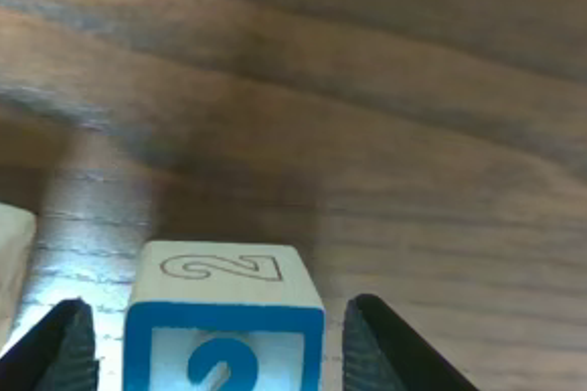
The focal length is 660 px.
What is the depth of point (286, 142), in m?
0.126
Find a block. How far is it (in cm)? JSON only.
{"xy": [223, 343], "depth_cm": 9.5}
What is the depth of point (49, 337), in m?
0.081
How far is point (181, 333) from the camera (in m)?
0.095
